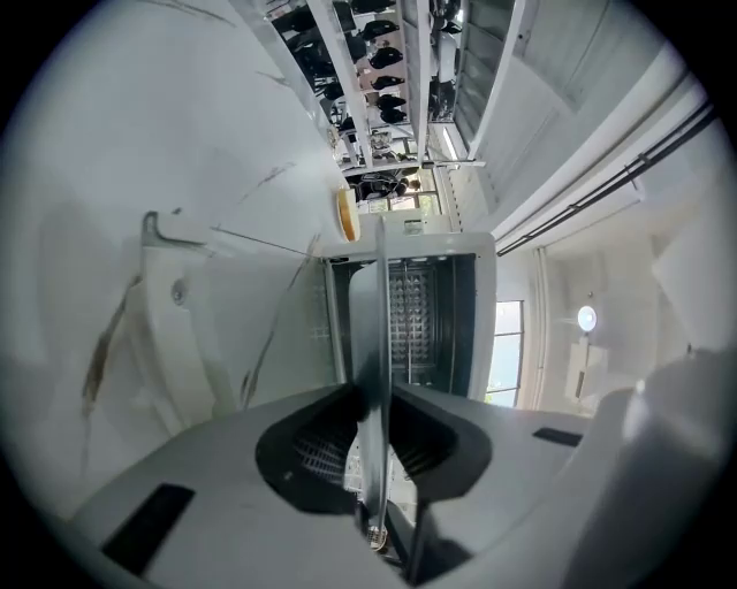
What is the distance between the camera and the grid located at (409, 310), in millimeters? Reply in plain English. Answer: I'd estimate 489 millimeters.
How much distance separates the camera from the point at (334, 196), in millimeters? Reply in plain English. Answer: 380 millimeters, roughly.
Is it the case that the point at (256, 277) is closer to the camera than the point at (393, 290)? Reply YES or NO. Answer: YES
